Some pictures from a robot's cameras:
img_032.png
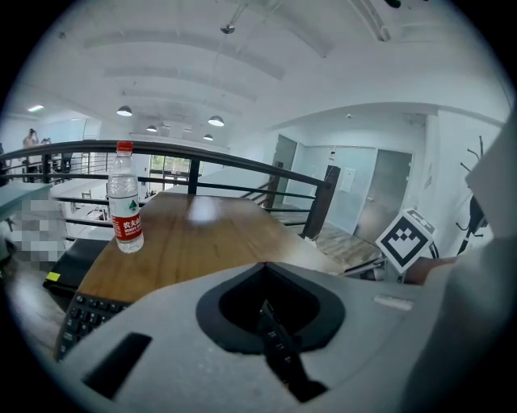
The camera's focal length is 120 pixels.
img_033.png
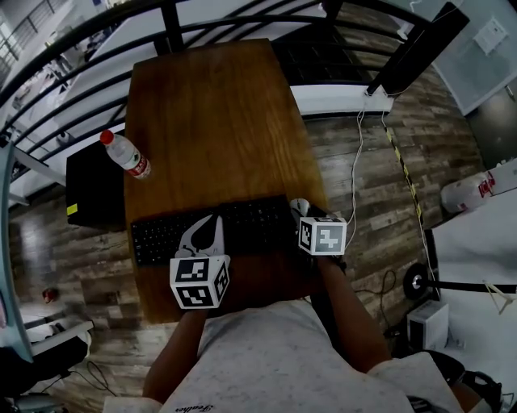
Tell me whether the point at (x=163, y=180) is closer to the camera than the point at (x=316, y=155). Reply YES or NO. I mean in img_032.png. YES
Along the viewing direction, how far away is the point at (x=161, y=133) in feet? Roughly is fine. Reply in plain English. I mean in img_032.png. Looking through the camera, the point at (x=161, y=133) is about 14 ft away.
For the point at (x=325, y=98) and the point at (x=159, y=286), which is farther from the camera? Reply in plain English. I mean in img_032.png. Of the pair the point at (x=325, y=98) and the point at (x=159, y=286), the one farther out is the point at (x=325, y=98).
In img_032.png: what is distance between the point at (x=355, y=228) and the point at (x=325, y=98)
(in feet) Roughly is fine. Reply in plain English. The segment joining the point at (x=355, y=228) and the point at (x=325, y=98) has a length of 10 ft.
